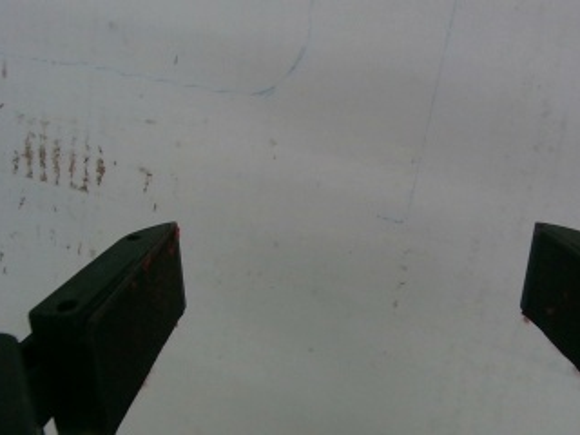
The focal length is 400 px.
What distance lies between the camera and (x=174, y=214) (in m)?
0.263

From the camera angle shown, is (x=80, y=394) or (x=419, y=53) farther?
(x=419, y=53)

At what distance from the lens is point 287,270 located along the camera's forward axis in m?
0.247

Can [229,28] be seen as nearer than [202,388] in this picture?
Yes

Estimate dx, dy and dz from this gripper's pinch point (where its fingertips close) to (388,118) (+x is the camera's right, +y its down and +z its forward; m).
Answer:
(0.040, -0.062, 0.108)

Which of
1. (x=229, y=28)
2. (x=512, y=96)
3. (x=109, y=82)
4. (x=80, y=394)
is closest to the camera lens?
(x=80, y=394)

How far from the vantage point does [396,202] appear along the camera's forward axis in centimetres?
22.5

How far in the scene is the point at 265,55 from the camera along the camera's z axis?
0.767 feet

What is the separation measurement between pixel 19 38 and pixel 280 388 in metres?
0.293

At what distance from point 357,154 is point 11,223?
0.836 feet

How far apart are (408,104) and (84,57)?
21.1 centimetres

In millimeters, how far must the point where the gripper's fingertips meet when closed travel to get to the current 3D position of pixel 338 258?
128

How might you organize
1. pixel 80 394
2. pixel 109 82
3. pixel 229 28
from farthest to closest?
pixel 109 82
pixel 229 28
pixel 80 394

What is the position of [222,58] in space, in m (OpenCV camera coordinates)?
(-0.041, -0.096, 0.241)

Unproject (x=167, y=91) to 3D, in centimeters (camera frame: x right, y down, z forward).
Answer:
(-7.7, -8.0, 25.4)

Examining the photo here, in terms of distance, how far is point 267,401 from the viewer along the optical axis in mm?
262

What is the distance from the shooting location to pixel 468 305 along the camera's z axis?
0.725 feet

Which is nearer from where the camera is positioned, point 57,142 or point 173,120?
point 173,120

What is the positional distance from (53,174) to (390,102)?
0.763 ft

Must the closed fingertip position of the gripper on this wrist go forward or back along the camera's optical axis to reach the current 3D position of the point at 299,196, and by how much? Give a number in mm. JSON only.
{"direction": "forward", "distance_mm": 128}

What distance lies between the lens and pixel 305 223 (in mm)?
240

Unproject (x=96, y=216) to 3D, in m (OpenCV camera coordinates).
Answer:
(-0.132, -0.001, 0.278)

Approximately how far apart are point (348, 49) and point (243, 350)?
19.8cm

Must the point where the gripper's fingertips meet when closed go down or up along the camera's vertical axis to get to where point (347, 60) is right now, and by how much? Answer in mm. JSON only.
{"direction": "up", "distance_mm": 95}

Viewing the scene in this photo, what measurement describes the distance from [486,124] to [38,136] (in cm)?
29.0

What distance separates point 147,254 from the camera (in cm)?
7.9

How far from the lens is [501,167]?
20.7cm
